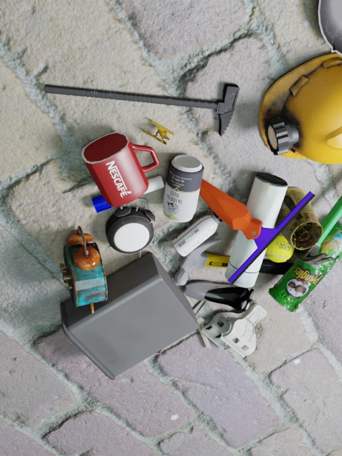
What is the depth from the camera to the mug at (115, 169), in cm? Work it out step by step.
Edges: (107, 134), (140, 197)
Physical size across the line of sight ≈ 12.2 cm
Size in pixels = √((140 - 107)² + (197 - 134)²) = 71 px
Focal length ≈ 580 px
Depth = focal length × physical size / size in pixels = 580 × 12.2 / 71 = 99.7 cm
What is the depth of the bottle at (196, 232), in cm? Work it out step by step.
Edges: (176, 250), (217, 217)
Physical size across the line of sight ≈ 10.6 cm
Size in pixels = √((217 - 176)² + (250 - 217)²) = 53 px
Depth = focal length × physical size / size in pixels = 580 × 10.6 / 53 = 116.0 cm
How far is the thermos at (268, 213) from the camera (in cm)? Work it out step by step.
Edges: (273, 174), (238, 285)
Physical size across the line of sight ≈ 23.3 cm
Size in pixels = √((273 - 238)² + (285 - 174)²) = 116 px
Depth = focal length × physical size / size in pixels = 580 × 23.3 / 116 = 116.5 cm
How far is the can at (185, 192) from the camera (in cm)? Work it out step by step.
Edges: (189, 155), (175, 221)
Physical size across the line of sight ≈ 12.5 cm
Size in pixels = √((189 - 175)² + (221 - 155)²) = 67 px
Depth = focal length × physical size / size in pixels = 580 × 12.5 / 67 = 108.2 cm
